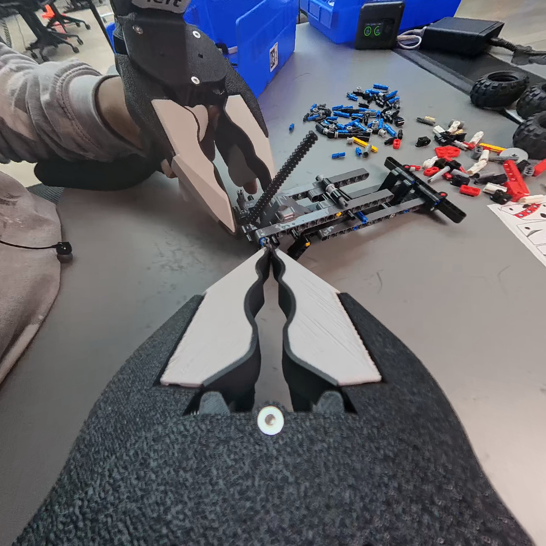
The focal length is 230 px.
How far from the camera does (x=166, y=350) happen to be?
2.83 inches

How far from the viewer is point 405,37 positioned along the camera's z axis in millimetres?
434

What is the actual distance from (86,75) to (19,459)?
31.6 centimetres

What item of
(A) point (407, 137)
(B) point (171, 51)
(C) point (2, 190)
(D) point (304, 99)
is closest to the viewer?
(B) point (171, 51)

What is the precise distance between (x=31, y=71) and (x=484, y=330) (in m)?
0.478

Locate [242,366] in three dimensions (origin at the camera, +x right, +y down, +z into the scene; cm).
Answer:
(-0.9, 2.8, 6.8)

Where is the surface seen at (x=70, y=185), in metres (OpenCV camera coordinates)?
(-0.267, -0.115, 0.302)

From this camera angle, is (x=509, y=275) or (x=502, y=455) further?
(x=509, y=275)

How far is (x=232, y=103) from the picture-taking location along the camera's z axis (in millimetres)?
187

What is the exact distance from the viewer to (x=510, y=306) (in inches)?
6.71

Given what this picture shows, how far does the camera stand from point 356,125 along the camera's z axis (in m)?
0.311

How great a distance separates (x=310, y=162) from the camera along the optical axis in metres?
0.285

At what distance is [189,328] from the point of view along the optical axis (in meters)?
0.079

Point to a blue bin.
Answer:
(266, 53)

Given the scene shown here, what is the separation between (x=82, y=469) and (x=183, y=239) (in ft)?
0.700

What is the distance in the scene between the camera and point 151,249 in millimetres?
236

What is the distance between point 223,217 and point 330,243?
104 millimetres

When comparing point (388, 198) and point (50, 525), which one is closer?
point (50, 525)
